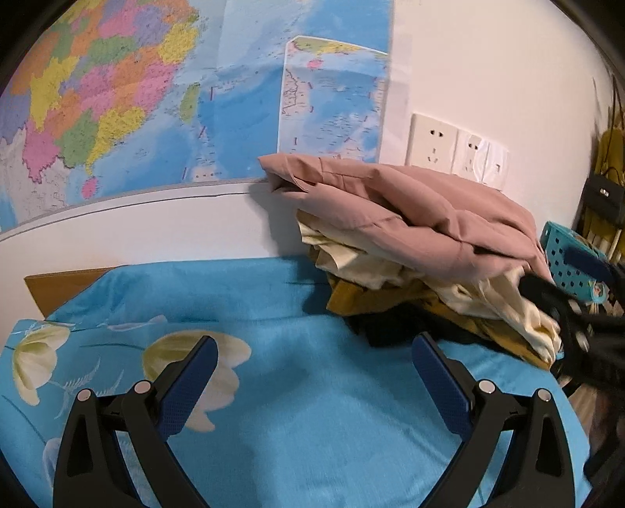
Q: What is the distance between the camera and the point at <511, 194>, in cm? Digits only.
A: 35.4
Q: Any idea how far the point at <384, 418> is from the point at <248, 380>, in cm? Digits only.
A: 14.2
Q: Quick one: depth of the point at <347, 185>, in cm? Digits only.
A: 21.2
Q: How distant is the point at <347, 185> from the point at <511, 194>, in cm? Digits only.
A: 41.3
